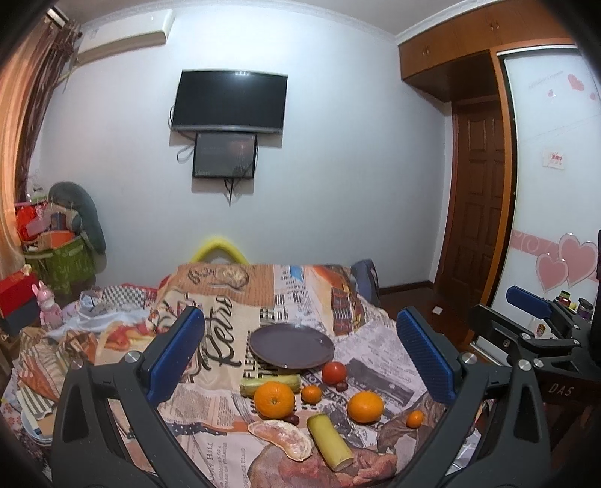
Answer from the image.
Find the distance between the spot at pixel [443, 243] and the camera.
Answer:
2.07 m
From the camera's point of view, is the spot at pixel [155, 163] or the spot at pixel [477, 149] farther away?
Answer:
The spot at pixel [477, 149]
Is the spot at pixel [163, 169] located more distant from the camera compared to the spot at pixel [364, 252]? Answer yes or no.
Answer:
No
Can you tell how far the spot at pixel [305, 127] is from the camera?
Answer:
1.48 m
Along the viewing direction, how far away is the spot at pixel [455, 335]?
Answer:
1.40 m
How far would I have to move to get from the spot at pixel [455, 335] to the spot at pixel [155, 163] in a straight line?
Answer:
2.49 m
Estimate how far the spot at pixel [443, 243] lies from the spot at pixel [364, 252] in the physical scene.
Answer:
0.95 m
